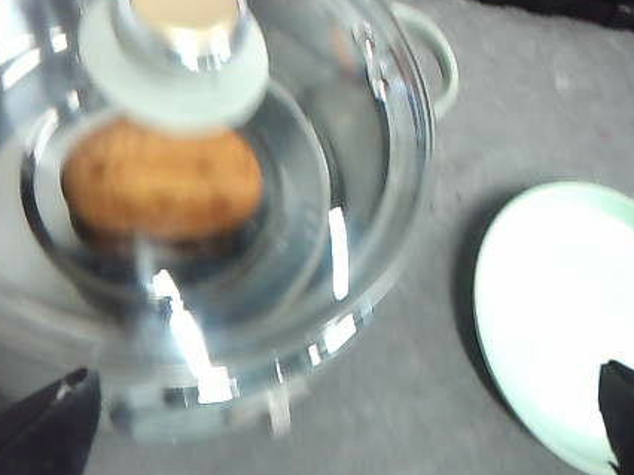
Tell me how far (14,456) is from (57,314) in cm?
18.3

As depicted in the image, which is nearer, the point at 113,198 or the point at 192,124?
the point at 192,124

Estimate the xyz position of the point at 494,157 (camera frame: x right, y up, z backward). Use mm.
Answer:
(136, 61, -507)

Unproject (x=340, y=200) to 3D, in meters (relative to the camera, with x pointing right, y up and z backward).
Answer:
(0.013, 0.021, -0.383)

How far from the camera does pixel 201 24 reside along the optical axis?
24.0 cm

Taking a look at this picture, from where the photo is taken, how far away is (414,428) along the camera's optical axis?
41.1 cm

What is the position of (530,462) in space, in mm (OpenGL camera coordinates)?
(135, -142, -424)

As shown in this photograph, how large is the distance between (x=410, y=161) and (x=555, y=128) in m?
0.264

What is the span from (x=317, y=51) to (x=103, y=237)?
5.98 inches

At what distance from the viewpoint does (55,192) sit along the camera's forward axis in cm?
36.9

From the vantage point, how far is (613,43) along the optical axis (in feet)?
1.941

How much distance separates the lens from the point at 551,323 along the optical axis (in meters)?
0.463

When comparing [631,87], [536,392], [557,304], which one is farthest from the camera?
[631,87]

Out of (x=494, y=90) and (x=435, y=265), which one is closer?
(x=435, y=265)

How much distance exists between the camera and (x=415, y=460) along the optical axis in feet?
1.326

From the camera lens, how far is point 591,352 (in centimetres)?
46.3

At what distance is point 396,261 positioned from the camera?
0.990ft

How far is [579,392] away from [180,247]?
0.279m

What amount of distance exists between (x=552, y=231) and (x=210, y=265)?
26.0cm

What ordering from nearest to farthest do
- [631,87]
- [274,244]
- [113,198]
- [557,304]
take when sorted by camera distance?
[113,198], [274,244], [557,304], [631,87]

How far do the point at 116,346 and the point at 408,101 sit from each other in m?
0.176

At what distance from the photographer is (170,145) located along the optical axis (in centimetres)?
32.4
